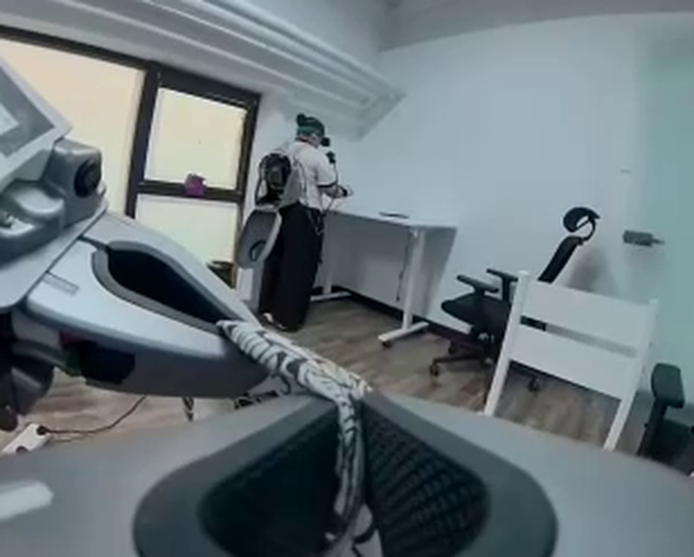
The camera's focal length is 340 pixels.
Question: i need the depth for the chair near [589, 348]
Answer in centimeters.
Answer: 74.2 cm from the camera.

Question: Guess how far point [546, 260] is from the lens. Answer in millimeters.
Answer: 2068 mm.

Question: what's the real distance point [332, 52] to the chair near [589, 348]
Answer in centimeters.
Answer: It's about 235.1 cm.

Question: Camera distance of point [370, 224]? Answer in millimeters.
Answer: Maybe 3131 mm.

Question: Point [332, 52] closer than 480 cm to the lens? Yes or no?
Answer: Yes

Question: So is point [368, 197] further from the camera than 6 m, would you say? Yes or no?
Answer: No

